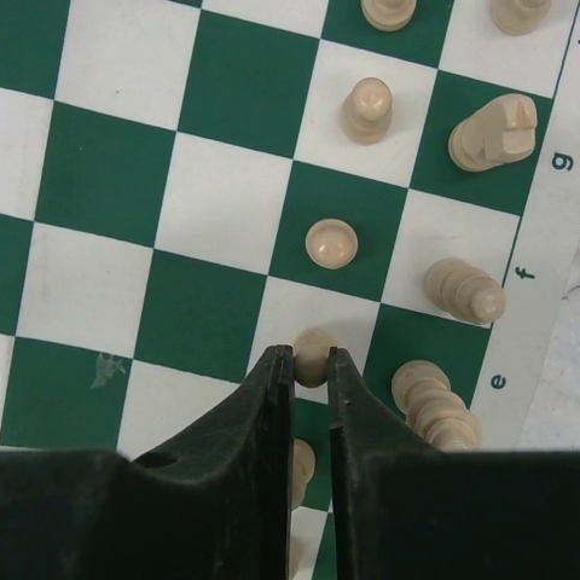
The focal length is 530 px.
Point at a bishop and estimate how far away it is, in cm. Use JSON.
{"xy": [463, 291], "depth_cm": 13.5}
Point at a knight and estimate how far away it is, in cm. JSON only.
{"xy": [496, 132], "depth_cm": 13.0}
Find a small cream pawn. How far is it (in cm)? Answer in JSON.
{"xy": [311, 351], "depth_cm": 14.9}
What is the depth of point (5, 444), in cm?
17.3
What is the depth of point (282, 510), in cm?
10.9
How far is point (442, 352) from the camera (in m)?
0.171
